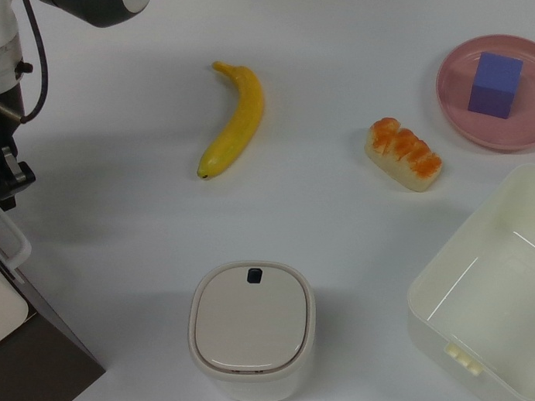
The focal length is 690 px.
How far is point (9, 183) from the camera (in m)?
0.682
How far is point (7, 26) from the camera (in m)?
0.600
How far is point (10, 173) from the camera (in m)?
0.690
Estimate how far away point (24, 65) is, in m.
0.639
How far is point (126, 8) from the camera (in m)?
0.616
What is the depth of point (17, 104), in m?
0.664
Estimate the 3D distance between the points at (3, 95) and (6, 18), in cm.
7.9
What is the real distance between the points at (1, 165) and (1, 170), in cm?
3.6
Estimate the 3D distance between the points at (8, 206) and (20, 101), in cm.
14.5
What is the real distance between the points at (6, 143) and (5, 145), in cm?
0.3
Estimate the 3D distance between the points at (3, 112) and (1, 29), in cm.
8.8
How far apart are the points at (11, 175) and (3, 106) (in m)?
0.075
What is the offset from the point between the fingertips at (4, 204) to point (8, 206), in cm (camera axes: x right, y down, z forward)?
1.1, 0.2, -1.2
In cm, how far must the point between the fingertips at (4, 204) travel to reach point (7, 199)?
2.6
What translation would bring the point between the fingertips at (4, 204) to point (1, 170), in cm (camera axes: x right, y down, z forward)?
2.5, -3.3, -5.4
